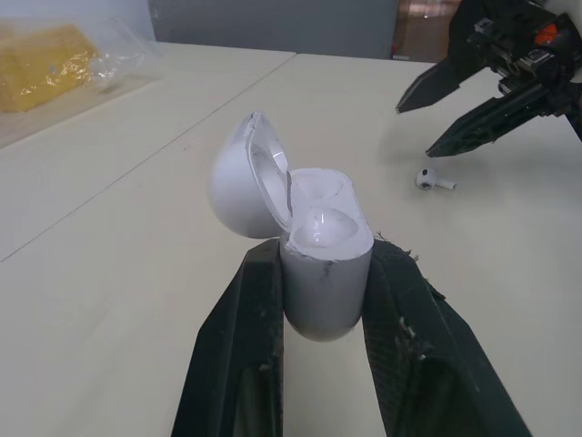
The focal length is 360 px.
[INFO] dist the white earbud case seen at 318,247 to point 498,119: 0.200 m
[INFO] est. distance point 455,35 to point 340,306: 0.252 m
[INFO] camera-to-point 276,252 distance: 0.083 m
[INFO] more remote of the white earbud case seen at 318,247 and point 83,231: Point 83,231
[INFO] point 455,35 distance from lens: 0.252 m
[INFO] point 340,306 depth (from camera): 0.078 m
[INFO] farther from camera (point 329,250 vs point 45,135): Point 45,135
